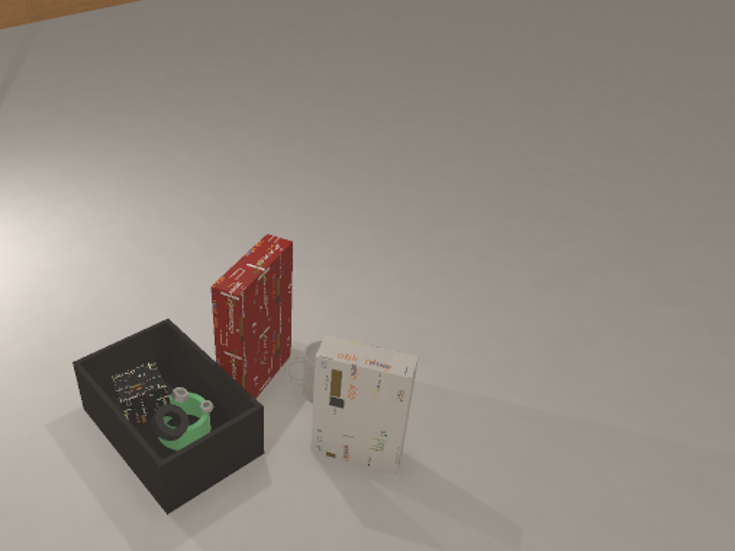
The distance between the lens and the box at (361, 402) is 1.1 m.
The scene depth at the surface at (292, 374) is 1.4 m.
Measured from the camera, the surface at (312, 195) is 2.0 m away.
The surface at (331, 367) has a depth from the camera of 1.1 m.
The range from the camera to the surface at (193, 415) is 1.2 m.
By my estimate, the surface at (290, 382) is 1.3 m from the camera.
The scene depth at the surface at (86, 390) is 1.2 m.
